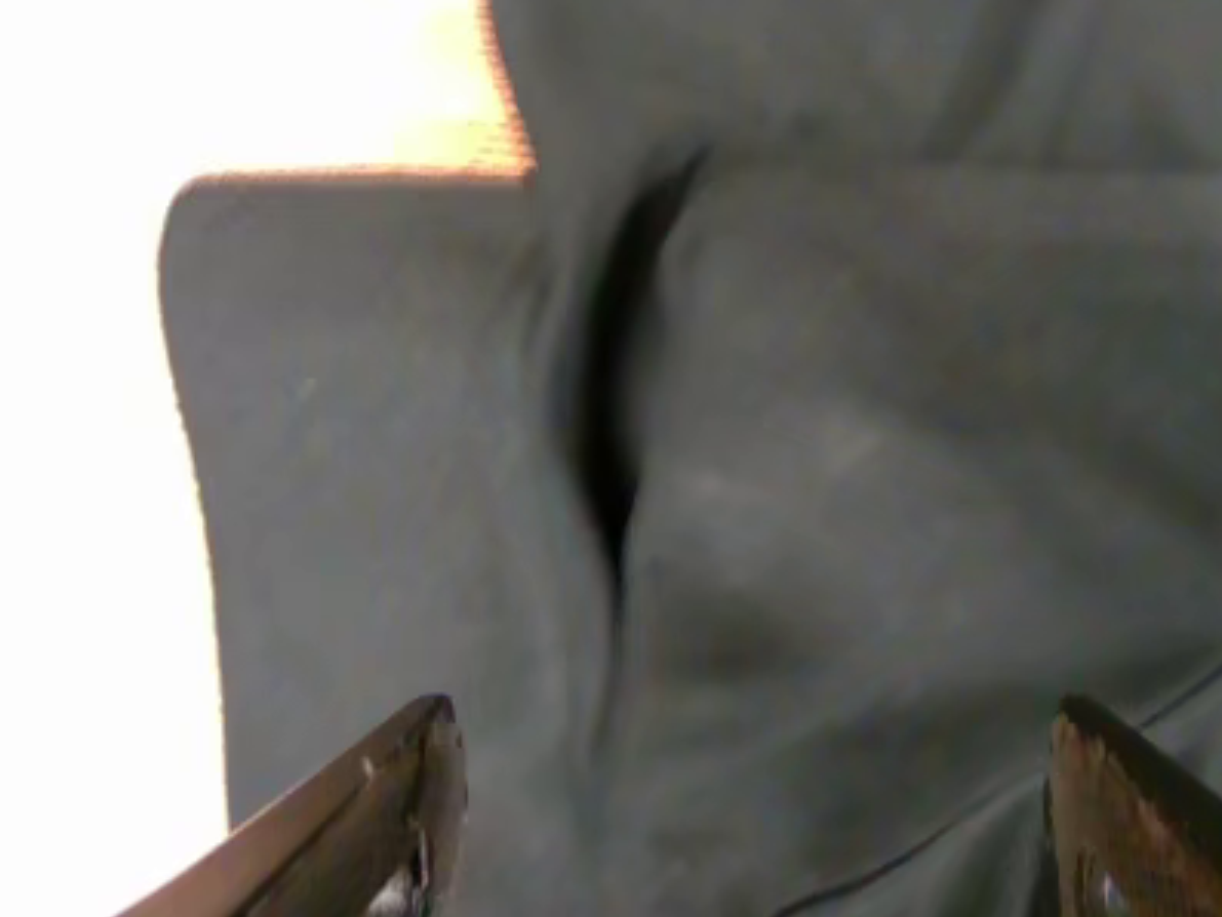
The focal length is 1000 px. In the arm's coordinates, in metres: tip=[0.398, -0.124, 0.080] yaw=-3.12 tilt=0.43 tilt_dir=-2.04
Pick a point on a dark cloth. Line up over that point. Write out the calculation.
Dark cloth: at (1088, 318)
Spot straight below the gripper: (656, 538)
Offset right in the picture ≈ 0.087 m
Offset up in the picture ≈ 0.040 m
Picture right, in the arm's axes = (cos(yaw), sin(yaw)) = (cos(-3.12), sin(-3.12)) = (-1.000, -0.022)
Picture up, in the arm's axes = (-sin(yaw), cos(yaw)) = (0.022, -1.000)
Move = offset right × picture right + offset up × picture up = 0.087 × (-1.000, -0.022) + 0.040 × (0.022, -1.000) = (-0.086, -0.042) m
New position = tip + move = (0.398, -0.124) + (-0.086, -0.042) = (0.312, -0.166) m
Length of the move = √((-0.086)² + (-0.042)²) = 0.096 m
Lined up already (within 0.02 m)? 0.096 ≥ 0.02, so no
